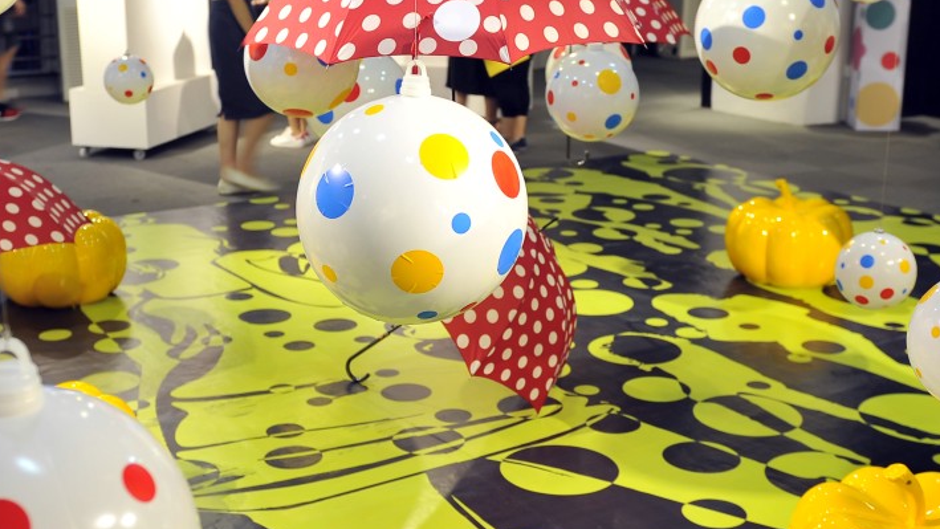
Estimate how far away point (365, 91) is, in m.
3.910
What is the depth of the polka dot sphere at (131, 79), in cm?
593.8
